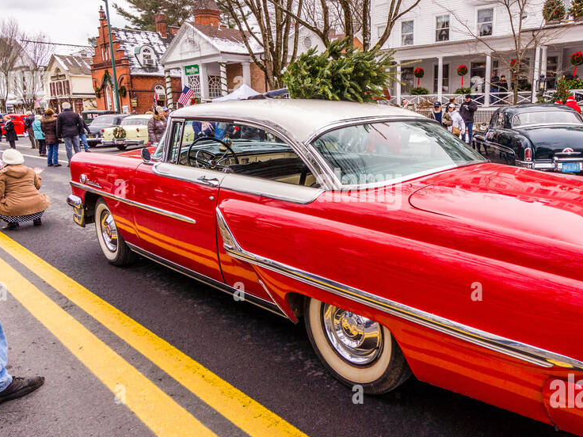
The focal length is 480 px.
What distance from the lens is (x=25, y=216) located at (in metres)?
7.07

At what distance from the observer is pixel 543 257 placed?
1.75m

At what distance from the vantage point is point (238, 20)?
1458 centimetres

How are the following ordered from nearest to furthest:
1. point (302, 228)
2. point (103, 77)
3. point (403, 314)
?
1. point (403, 314)
2. point (302, 228)
3. point (103, 77)

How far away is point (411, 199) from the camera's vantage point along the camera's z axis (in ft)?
7.83

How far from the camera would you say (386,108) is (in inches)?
144

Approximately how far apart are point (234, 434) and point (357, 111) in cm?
215

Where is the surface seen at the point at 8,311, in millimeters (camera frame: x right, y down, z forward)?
(-2183, 736, 4138)

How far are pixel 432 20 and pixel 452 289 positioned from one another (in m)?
25.7

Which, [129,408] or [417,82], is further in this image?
[417,82]

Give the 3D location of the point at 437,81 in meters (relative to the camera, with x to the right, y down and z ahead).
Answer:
(7.97, -7.43, 25.44)

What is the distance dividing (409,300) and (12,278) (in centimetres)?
426

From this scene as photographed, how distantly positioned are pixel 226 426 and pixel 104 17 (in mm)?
47448

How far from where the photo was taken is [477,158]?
334 centimetres

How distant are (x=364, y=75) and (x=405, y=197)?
5209 mm

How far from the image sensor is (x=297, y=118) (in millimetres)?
3034

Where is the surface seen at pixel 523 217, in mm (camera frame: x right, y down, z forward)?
(1023, -5, 2004)

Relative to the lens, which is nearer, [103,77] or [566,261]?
[566,261]

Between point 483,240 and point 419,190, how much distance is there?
26.0 inches

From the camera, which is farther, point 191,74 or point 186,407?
point 191,74

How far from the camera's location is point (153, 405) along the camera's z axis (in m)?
2.66

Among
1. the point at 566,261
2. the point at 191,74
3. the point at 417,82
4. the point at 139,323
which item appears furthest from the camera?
the point at 191,74

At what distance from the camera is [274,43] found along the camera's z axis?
15.7 meters
